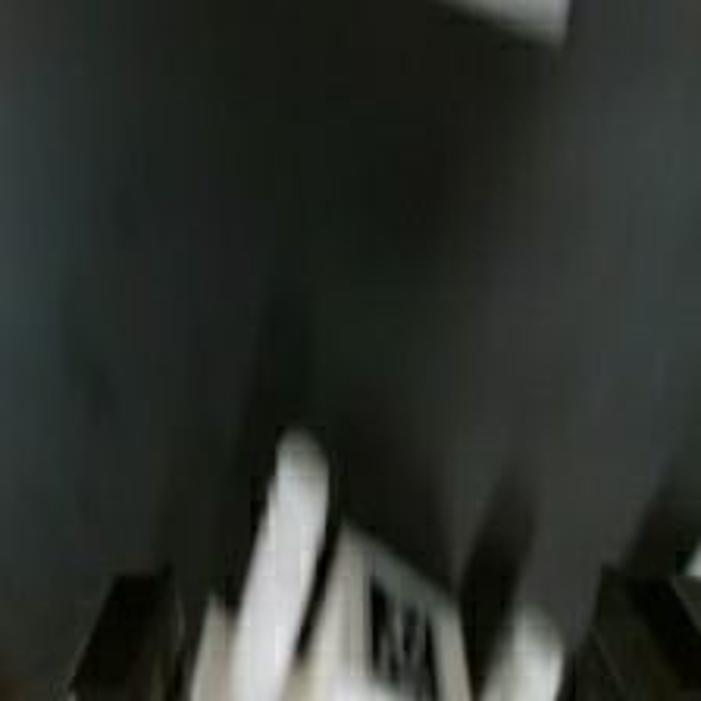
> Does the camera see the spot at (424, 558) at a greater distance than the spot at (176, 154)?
yes
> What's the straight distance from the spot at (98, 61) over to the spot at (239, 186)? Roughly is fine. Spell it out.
four centimetres
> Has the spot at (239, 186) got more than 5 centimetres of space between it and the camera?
yes
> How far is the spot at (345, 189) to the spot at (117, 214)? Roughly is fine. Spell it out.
six centimetres
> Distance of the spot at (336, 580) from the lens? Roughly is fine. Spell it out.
fourteen centimetres
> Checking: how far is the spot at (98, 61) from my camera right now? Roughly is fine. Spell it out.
twelve centimetres
